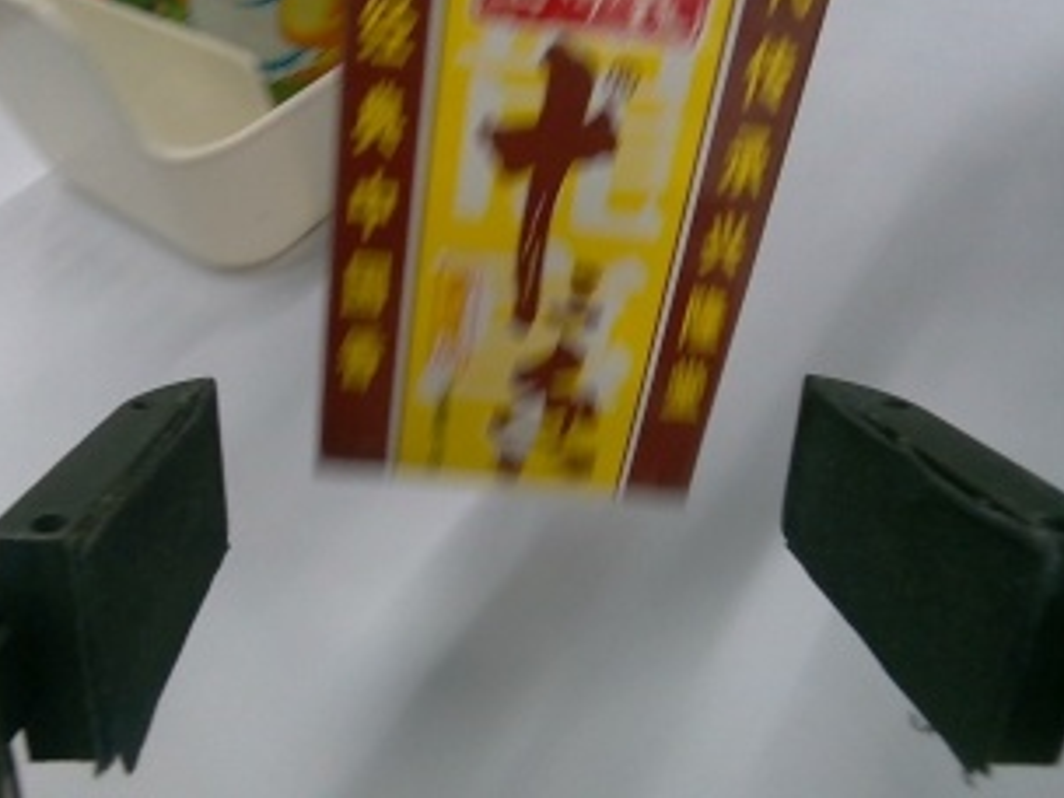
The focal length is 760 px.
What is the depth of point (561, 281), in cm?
11.1
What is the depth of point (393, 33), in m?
0.10
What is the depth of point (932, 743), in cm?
13.5
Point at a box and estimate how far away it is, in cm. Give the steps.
Pixel: (568, 92)
Endpoints: (338, 194), (760, 229)
Size in pixels = √((760 − 338)² + (229 − 194)²) = 423 px
Real size ≈ 6.1 cm
Depth = focal length × real size ÷ size in pixels = 760 × 6.1 ÷ 423 = 11.0 cm
